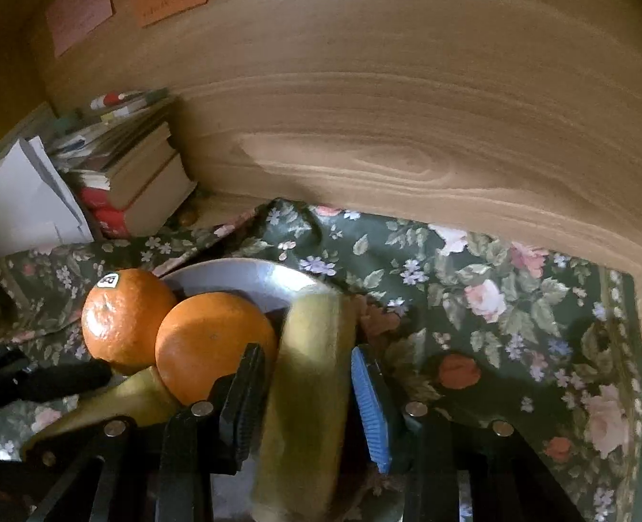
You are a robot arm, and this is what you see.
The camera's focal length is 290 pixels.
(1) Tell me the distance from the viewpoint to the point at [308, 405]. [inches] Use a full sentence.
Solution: The point at [308, 405] has a depth from the camera of 4.2 in.
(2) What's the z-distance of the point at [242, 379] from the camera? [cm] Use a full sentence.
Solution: Seen from the camera, the point at [242, 379] lies at a depth of 8.8 cm.
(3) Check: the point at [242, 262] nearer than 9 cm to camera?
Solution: Nope
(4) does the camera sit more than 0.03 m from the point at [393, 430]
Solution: Yep
